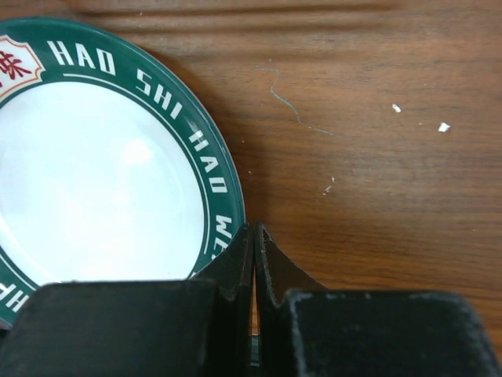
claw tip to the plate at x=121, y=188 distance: 3.6 in.
